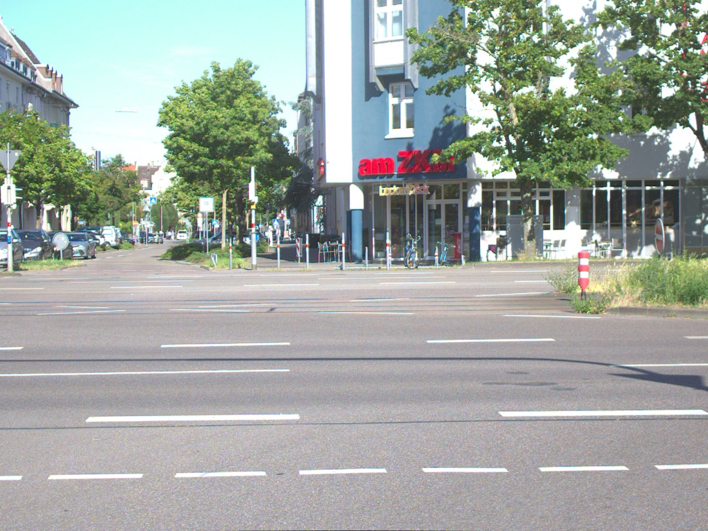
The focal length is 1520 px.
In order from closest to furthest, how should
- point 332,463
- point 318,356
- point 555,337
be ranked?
1. point 332,463
2. point 318,356
3. point 555,337

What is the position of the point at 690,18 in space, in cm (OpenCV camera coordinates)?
(1115, -813, 5032)

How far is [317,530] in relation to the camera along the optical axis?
24.3 feet

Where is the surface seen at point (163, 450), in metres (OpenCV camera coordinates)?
(-1.22, 1.18, 9.72)

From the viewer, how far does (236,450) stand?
32.0ft

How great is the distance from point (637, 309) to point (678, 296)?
0.60 metres

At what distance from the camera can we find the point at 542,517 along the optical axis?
7.64 m

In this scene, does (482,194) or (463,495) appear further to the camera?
(482,194)

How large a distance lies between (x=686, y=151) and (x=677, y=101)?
12.6 feet

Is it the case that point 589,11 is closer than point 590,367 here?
No

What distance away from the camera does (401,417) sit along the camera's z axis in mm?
11073

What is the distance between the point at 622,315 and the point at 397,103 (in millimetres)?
35775

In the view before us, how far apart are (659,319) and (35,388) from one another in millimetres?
9696

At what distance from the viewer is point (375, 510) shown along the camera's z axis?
7811mm

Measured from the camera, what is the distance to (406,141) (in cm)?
5583

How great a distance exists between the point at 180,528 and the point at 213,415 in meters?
3.93

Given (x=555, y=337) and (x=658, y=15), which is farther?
(x=658, y=15)

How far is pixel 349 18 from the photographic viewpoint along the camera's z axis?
57.0 meters

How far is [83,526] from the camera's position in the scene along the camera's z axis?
7487mm

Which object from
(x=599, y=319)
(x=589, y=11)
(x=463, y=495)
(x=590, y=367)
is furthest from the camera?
(x=589, y=11)

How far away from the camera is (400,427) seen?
1063 centimetres

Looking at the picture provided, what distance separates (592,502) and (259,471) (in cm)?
204

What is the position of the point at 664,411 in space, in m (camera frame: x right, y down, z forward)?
(2.33, 1.08, 11.38)
